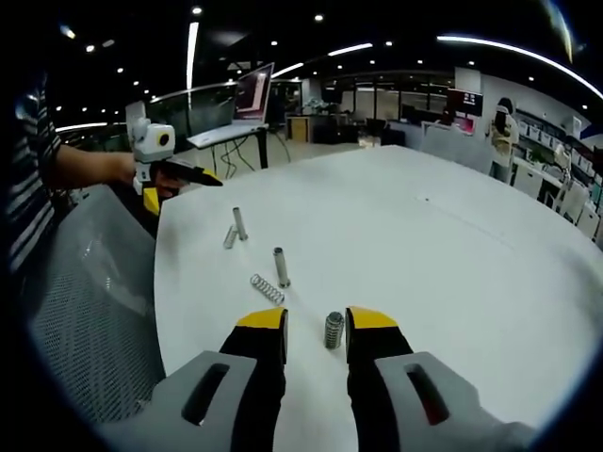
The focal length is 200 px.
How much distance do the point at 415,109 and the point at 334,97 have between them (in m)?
2.27

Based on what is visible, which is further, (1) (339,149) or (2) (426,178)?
(1) (339,149)

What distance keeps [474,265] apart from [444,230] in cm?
10.5

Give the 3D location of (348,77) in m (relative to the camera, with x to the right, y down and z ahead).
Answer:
(1.090, -4.034, 4.392)

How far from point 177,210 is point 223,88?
5452 millimetres

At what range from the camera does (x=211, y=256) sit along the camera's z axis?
0.979 feet

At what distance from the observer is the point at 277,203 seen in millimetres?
448

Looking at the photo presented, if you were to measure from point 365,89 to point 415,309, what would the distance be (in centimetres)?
576.5

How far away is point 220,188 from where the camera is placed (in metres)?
0.56

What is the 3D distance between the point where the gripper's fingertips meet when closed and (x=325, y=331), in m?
0.05

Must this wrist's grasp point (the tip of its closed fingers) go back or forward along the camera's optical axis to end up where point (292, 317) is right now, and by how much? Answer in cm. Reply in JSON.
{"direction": "forward", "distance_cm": 8.0}

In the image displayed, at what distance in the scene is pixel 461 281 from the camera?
22.0cm

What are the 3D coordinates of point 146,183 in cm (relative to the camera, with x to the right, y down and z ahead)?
(-24.1, -6.0, 22.1)

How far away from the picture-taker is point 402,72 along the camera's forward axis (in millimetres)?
3616

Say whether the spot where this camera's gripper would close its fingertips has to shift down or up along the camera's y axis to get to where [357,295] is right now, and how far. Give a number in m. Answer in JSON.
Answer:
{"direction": "down", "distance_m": 0.026}

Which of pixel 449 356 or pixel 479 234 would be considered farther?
pixel 479 234

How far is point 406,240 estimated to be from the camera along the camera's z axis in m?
0.31

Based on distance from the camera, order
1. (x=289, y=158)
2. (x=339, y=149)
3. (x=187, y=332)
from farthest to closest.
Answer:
1. (x=339, y=149)
2. (x=289, y=158)
3. (x=187, y=332)

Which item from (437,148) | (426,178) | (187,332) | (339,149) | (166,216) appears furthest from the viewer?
(339,149)

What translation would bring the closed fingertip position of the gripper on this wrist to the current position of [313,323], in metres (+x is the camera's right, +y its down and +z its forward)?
(0.001, 0.047, 0.073)

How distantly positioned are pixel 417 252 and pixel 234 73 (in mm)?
5909

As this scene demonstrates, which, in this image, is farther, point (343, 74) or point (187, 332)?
point (343, 74)

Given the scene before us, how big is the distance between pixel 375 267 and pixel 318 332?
124 mm

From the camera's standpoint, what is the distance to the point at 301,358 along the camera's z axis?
163 millimetres

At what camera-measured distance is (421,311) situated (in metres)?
0.19

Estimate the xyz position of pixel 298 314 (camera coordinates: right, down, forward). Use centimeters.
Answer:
(-1.2, 10.3, 20.8)

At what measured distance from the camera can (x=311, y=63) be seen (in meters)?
4.42
